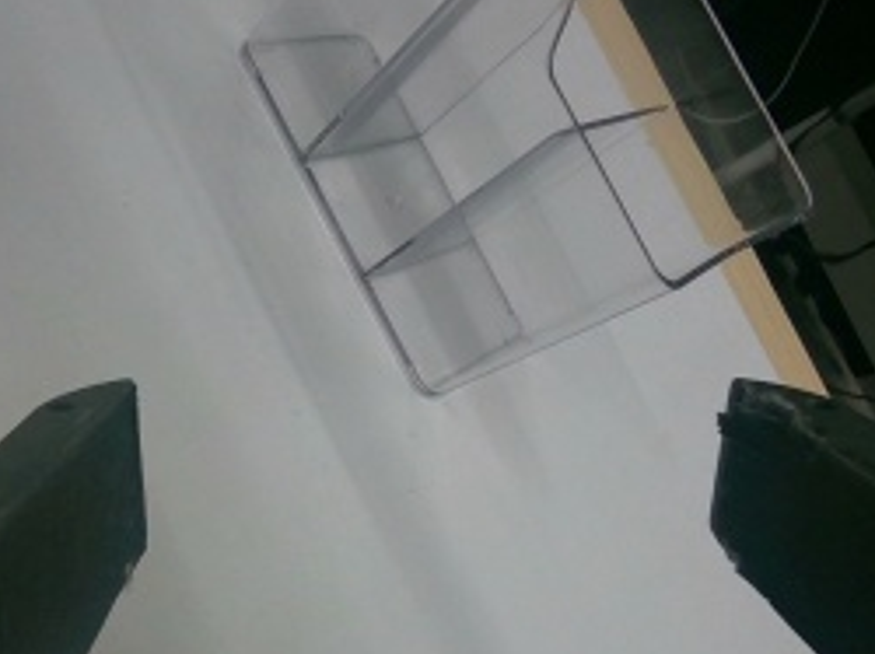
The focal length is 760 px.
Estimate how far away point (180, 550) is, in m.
0.17
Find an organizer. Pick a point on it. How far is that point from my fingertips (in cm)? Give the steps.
Where the fingertips would meet: at (419, 420), depth ~ 11.2 cm
Organizer: at (544, 159), depth ~ 17.3 cm
Forward = object depth - fingertip depth = 17.3 - 11.2 = 6.1 cm
Right of the fingertips ~ 3.3 cm
Down from the fingertips ~ -5.6 cm
Straight-line distance = sqrt(forward**2 + right**2 + down**2) = sqrt(6.1**2 + 3.3**2 + (-5.6)**2) = 8.9 cm
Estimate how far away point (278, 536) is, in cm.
19.0
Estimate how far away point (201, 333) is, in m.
0.20
